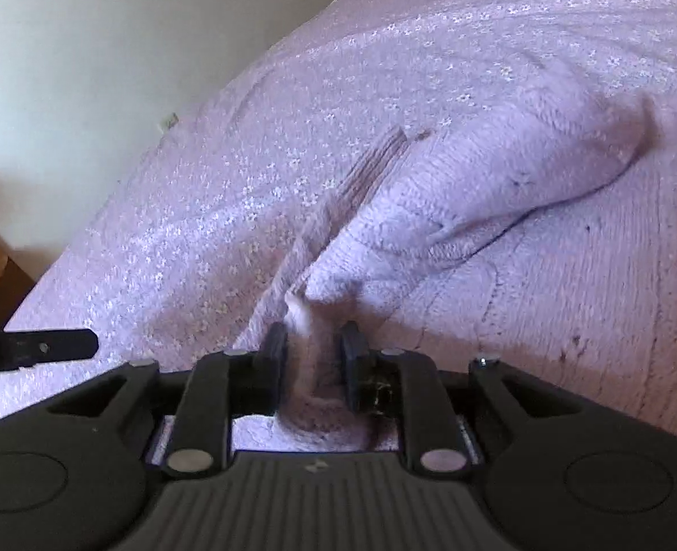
Prompt: does the surface at column 579, row 116 exceed 29 cm in distance from the camera
A: Yes B: No
Response: B

Prompt: Which is closer to the camera if you compare the surface at column 145, row 81 and the surface at column 362, row 527?
A: the surface at column 145, row 81 B: the surface at column 362, row 527
Response: B

Prompt: Check which of the pink knitted garment at column 480, row 195 and the surface at column 132, row 118 is farther from the camera.
A: the pink knitted garment at column 480, row 195 B: the surface at column 132, row 118
Response: B

Prompt: So how far away from us is the surface at column 30, row 54 in this picture?
A: 108.1 cm B: 29.1 cm C: 56.1 cm D: 208.1 cm
Response: A

Prompt: From the camera, how far is the surface at column 586, row 12?
A: 16.9 cm B: 58.6 cm C: 31.5 cm
Response: C

Prompt: Tell me the distance from the viewpoint to the surface at column 26, row 48.
A: 52.0 cm B: 216.6 cm C: 106.1 cm D: 442.0 cm
Response: C

